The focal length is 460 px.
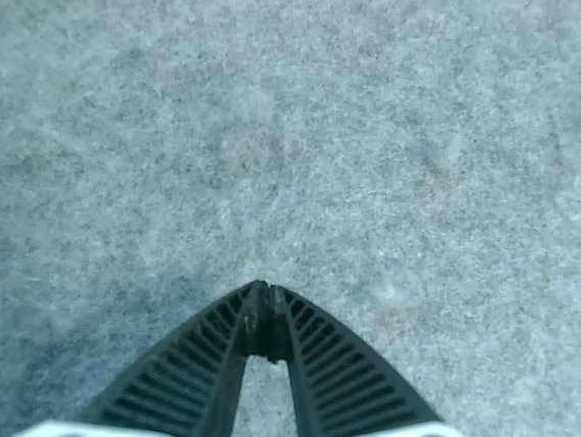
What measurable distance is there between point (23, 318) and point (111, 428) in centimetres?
8.8

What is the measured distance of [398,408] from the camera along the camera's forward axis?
0.280 ft

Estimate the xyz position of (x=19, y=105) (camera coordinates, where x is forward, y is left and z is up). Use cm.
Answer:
(17.1, 9.9, 4.2)

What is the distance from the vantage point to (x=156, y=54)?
18.1cm

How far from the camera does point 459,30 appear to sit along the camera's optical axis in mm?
194

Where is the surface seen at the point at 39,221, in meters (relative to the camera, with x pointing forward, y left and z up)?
(0.158, 0.085, -0.001)

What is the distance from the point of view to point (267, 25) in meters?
0.189

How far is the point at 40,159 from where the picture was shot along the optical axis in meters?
0.165

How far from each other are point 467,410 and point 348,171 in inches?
3.48

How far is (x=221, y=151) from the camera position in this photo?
6.69 inches

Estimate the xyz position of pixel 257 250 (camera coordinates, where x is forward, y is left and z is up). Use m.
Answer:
(0.159, 0.011, -0.011)

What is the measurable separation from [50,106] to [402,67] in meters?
0.136

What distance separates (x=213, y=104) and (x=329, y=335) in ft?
0.351

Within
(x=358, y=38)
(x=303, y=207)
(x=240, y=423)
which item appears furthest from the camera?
(x=358, y=38)

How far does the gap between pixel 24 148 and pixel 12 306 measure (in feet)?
0.183

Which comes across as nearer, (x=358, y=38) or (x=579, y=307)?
(x=579, y=307)

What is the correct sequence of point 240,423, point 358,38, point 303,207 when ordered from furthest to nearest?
point 358,38, point 303,207, point 240,423

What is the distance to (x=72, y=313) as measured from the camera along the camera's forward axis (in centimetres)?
15.0

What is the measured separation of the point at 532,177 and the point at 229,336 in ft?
0.436

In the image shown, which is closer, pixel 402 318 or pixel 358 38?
pixel 402 318

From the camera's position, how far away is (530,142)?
179mm

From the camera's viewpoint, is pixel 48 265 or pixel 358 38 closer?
pixel 48 265

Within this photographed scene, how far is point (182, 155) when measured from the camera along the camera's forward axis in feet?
0.553
